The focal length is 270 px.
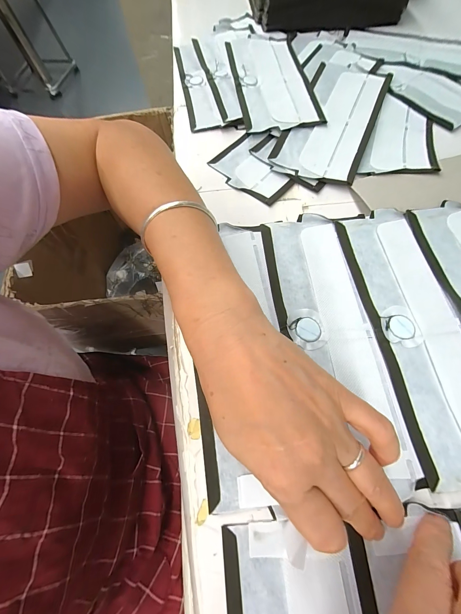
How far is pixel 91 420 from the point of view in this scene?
25.0 cm

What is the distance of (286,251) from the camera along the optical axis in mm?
259

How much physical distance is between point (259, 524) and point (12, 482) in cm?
16.6

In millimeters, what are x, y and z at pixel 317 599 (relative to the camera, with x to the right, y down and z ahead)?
(54, 181, 165)

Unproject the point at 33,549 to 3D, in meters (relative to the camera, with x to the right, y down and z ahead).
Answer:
(-0.133, 0.163, 0.179)

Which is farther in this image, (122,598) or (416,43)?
(416,43)

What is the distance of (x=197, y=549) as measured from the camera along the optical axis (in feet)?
0.57

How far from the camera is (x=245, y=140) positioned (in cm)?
35.8

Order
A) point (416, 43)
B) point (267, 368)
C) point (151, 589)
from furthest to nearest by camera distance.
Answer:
point (416, 43) > point (151, 589) > point (267, 368)

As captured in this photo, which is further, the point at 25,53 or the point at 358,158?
the point at 25,53

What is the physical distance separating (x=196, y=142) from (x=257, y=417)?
0.37m

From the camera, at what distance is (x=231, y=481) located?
18.8 centimetres

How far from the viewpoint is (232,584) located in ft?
0.55

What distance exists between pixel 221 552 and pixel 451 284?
0.28 meters

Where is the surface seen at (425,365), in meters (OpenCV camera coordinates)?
(0.156, 0.047, 0.214)

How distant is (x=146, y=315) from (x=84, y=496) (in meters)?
0.21

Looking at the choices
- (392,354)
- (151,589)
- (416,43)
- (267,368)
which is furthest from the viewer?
(416,43)

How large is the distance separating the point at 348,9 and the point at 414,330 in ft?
1.71

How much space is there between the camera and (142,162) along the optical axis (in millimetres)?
212

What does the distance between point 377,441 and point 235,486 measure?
0.10 m

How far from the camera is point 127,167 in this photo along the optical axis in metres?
0.21

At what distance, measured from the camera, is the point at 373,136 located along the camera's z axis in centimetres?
34.7

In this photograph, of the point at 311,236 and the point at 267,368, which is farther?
the point at 311,236
